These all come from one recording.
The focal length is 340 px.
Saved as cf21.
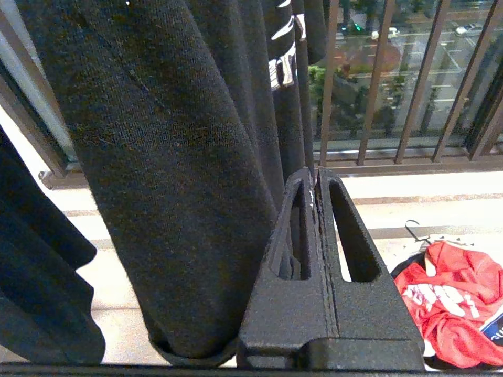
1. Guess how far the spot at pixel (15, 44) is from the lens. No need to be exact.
It's 0.98 m away.
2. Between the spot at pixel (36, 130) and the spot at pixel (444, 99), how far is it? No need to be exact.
I get 1.25 m.
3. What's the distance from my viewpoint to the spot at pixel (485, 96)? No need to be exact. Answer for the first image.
0.95 m.
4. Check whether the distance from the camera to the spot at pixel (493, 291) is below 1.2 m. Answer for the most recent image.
yep
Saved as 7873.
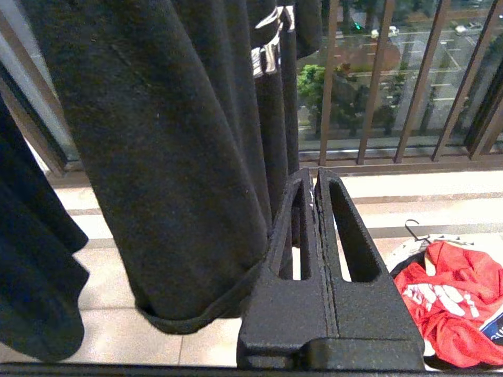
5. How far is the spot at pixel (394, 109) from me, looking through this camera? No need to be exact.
It's 0.99 m away.
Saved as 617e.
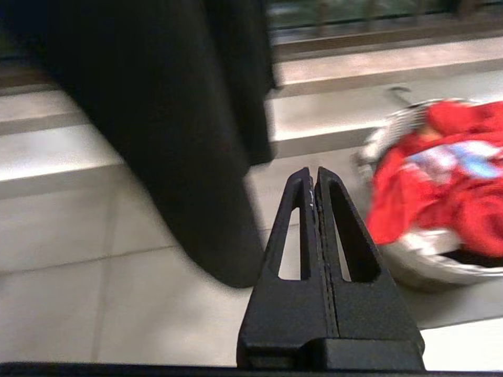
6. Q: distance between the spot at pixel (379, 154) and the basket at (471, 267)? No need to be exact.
It's about 0.24 m.
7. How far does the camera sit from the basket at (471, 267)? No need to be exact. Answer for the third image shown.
Depth: 0.47 m.
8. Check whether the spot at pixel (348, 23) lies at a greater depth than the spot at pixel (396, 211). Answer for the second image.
nope
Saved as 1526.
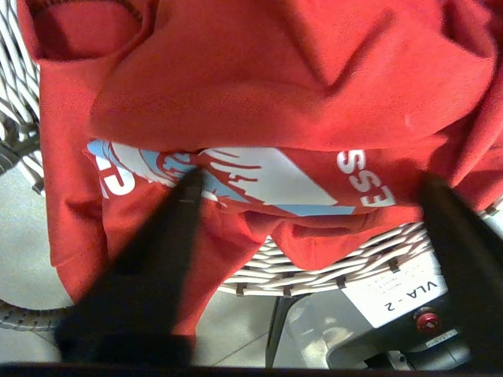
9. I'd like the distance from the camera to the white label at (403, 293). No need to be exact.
0.37 m.
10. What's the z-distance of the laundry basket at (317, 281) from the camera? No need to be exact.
Depth: 0.27 m.
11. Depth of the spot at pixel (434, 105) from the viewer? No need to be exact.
0.11 m.
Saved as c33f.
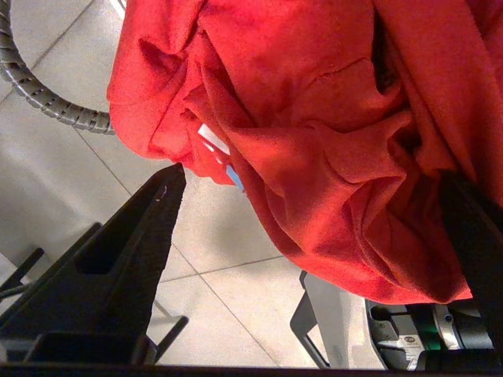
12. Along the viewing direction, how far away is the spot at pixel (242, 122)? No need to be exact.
Close to 0.16 m.
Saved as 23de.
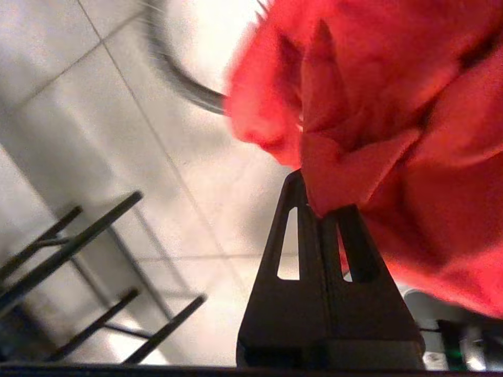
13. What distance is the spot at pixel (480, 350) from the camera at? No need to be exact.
Maybe 0.39 m.
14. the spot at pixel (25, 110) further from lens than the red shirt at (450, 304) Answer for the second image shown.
yep
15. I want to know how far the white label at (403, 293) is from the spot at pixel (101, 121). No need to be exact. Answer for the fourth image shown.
Around 0.35 m, point to point.
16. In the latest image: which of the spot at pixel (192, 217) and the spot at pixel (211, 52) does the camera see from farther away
The spot at pixel (192, 217) sits farther back.
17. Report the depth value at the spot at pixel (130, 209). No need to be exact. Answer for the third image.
Roughly 0.95 m.
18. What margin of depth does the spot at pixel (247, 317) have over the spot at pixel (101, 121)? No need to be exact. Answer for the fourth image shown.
That's about 0.55 m.
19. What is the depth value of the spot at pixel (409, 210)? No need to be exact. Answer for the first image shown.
I'd say 1.17 m.
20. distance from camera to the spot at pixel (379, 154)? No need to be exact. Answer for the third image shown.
Somewhere near 0.62 m.
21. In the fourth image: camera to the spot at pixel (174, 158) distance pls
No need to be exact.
The spot at pixel (174, 158) sits about 0.14 m away.
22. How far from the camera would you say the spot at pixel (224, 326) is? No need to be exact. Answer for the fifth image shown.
I'd say 1.02 m.
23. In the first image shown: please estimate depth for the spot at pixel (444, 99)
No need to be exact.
Looks like 0.96 m.
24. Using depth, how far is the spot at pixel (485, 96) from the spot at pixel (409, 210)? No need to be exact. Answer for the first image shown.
It comes to 0.43 m.
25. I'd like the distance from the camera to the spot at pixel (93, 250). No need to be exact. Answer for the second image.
About 1.34 m.
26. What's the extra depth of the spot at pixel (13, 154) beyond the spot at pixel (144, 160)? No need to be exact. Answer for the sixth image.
The spot at pixel (13, 154) is 0.31 m farther back.
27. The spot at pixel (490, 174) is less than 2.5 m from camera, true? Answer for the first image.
yep
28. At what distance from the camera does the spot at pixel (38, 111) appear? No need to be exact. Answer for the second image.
Roughly 1.13 m from the viewpoint.
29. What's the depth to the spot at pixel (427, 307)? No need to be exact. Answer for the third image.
That's 0.72 m.
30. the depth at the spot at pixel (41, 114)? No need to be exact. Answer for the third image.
Estimated at 0.81 m.
